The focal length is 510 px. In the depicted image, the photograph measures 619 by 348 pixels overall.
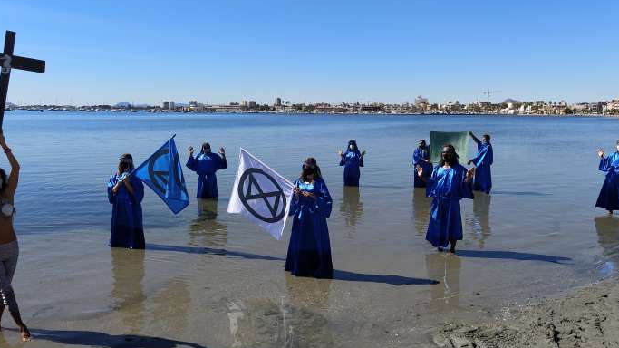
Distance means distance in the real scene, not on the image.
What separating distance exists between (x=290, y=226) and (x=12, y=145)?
119ft

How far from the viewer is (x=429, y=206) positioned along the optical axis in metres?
14.0

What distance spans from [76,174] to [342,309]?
17506mm

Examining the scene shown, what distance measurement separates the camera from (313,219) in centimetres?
756

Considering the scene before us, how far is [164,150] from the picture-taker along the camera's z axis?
9437mm

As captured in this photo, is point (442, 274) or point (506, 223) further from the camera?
point (506, 223)

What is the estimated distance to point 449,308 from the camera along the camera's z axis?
6.45m

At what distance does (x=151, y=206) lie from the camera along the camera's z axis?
45.1ft

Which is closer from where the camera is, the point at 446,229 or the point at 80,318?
the point at 80,318

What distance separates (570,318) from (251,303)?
12.7 feet

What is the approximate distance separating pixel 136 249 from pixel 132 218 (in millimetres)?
576

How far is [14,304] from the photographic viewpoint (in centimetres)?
554

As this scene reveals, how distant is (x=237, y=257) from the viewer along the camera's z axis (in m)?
8.90

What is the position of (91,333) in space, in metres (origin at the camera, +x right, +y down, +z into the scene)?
(-2.44, 1.80, 5.73)

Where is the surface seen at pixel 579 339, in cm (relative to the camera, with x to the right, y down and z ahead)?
(283, 173, 530)

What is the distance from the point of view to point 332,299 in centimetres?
683

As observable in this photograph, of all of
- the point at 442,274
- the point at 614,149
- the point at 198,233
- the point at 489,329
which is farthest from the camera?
the point at 614,149

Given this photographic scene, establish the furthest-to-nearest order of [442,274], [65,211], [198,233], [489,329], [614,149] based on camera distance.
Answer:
[614,149]
[65,211]
[198,233]
[442,274]
[489,329]

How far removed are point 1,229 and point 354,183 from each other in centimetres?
1289

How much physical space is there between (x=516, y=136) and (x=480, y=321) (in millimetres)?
57831

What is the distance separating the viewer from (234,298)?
6.85m

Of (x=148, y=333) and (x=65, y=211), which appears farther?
(x=65, y=211)

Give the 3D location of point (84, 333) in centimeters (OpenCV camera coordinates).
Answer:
(-254, 180, 576)
